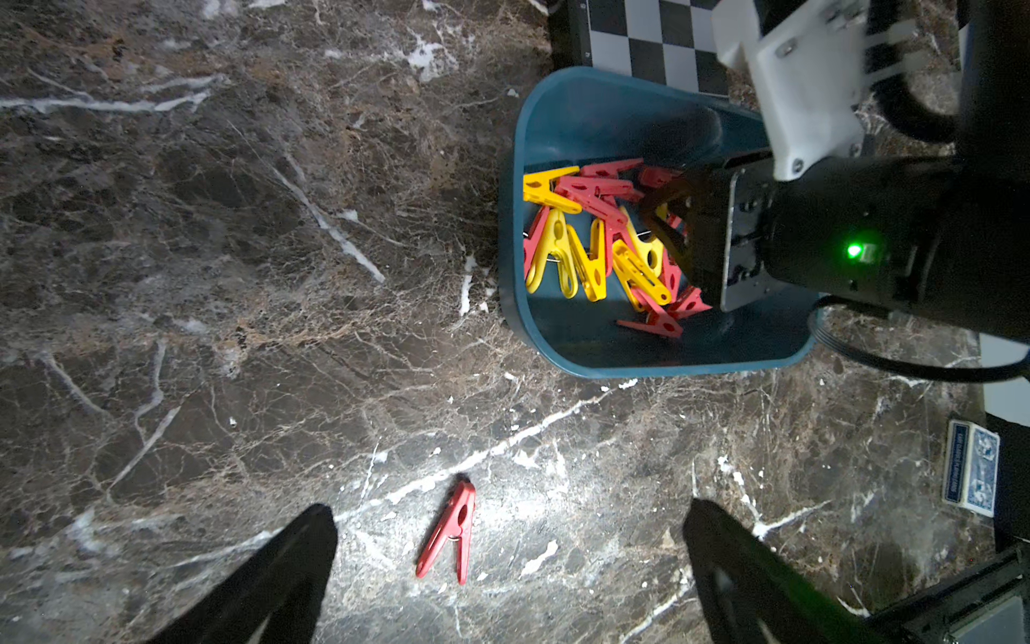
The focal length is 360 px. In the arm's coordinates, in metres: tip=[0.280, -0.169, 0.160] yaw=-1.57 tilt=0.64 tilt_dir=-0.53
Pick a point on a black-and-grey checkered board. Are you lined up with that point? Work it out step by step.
Black-and-grey checkered board: at (652, 38)
Spot straight below the gripper: (425, 414)
Offset right in the picture: about 0.158 m
Offset up in the picture: about 0.255 m
Picture right, in the arm's axes = (cos(yaw), sin(yaw)) = (cos(-1.57), sin(-1.57)) = (0.001, -1.000)
Picture up, in the arm's axes = (-sin(yaw), cos(yaw)) = (1.000, 0.001)
Move = offset right * picture right + offset up * picture up = 0.158 * (0.001, -1.000) + 0.255 * (1.000, 0.001) = (0.255, -0.158) m
New position = tip + move = (0.280, -0.169) + (0.255, -0.158) = (0.535, -0.327) m
Distance to move = sqrt(0.255^2 + (-0.158)^2) = 0.300 m
Lined up (within 0.02 m)? 0.300 >= 0.02, so no
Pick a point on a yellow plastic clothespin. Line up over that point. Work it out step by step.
Yellow plastic clothespin: at (538, 193)
Spot straight below the gripper: (425, 414)
Offset right in the picture: about 0.072 m
Offset up in the picture: about 0.139 m
Picture right, in the arm's axes = (cos(yaw), sin(yaw)) = (cos(-1.57), sin(-1.57)) = (0.001, -1.000)
Picture up, in the arm's axes = (-sin(yaw), cos(yaw)) = (1.000, 0.001)
Move = offset right * picture right + offset up * picture up = 0.072 * (0.001, -1.000) + 0.139 * (1.000, 0.001) = (0.139, -0.072) m
New position = tip + move = (0.280, -0.169) + (0.139, -0.072) = (0.419, -0.241) m
Distance to move = sqrt(0.139^2 + (-0.072)^2) = 0.157 m
Lined up before the move (within 0.02 m)? 0.157 >= 0.02, so no
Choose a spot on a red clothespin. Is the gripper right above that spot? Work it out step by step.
Red clothespin: at (609, 168)
Spot straight below the gripper: (425, 414)
Offset right in the picture: about 0.131 m
Offset up in the picture: about 0.164 m
Picture right, in the arm's axes = (cos(yaw), sin(yaw)) = (cos(-1.57), sin(-1.57)) = (0.001, -1.000)
Picture up, in the arm's axes = (-sin(yaw), cos(yaw)) = (1.000, 0.001)
Move = offset right * picture right + offset up * picture up = 0.131 * (0.001, -1.000) + 0.164 * (1.000, 0.001) = (0.164, -0.131) m
New position = tip + move = (0.280, -0.169) + (0.164, -0.131) = (0.444, -0.300) m
Distance to move = sqrt(0.164^2 + (-0.131)^2) = 0.210 m
Lined up (within 0.02 m)? 0.210 >= 0.02, so no
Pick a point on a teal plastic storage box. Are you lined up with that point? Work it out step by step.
Teal plastic storage box: at (591, 117)
Spot straight below the gripper: (425, 414)
Offset right in the picture: about 0.101 m
Offset up in the picture: about 0.184 m
Picture right, in the arm's axes = (cos(yaw), sin(yaw)) = (cos(-1.57), sin(-1.57)) = (0.001, -1.000)
Picture up, in the arm's axes = (-sin(yaw), cos(yaw)) = (1.000, 0.001)
Move = offset right * picture right + offset up * picture up = 0.101 * (0.001, -1.000) + 0.184 * (1.000, 0.001) = (0.184, -0.101) m
New position = tip + move = (0.280, -0.169) + (0.184, -0.101) = (0.464, -0.270) m
Distance to move = sqrt(0.184^2 + (-0.101)^2) = 0.210 m
Lined up (within 0.02 m)? 0.210 >= 0.02, so no
